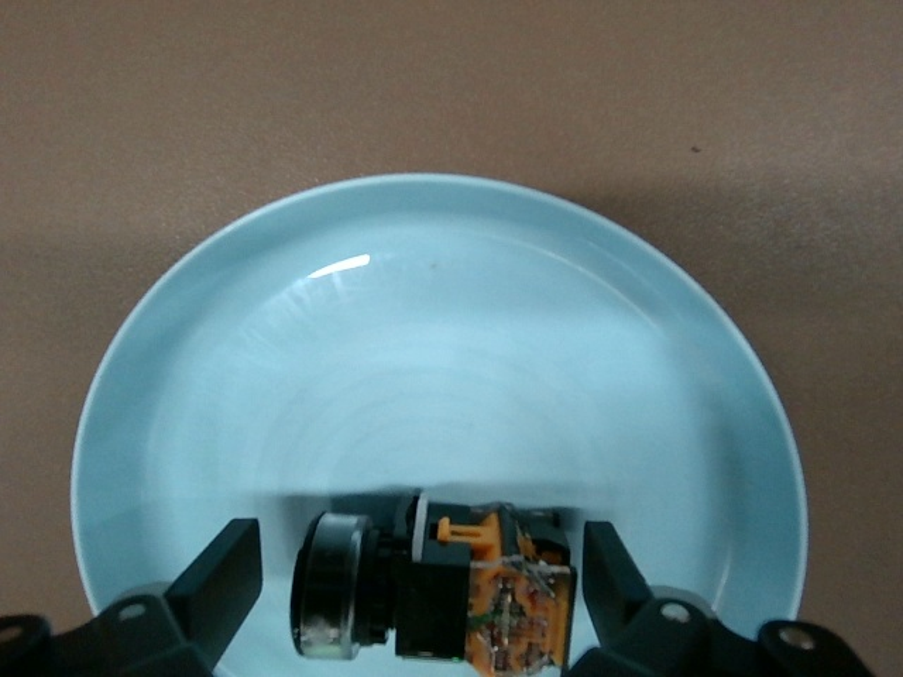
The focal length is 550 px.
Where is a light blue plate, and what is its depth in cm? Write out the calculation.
Location: (466, 339)
Edge pixels: (80, 429), (787, 421)
Apparent size = sqrt((787 - 80)^2 + (429 - 421)^2) = 707 px
Real size: about 17.4 cm
Distance from the camera = focal length * real size / apparent size = 550 * 17.4 / 707 = 13.5 cm
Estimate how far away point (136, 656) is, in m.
0.089
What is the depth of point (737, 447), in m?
0.135
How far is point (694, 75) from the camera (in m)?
0.131
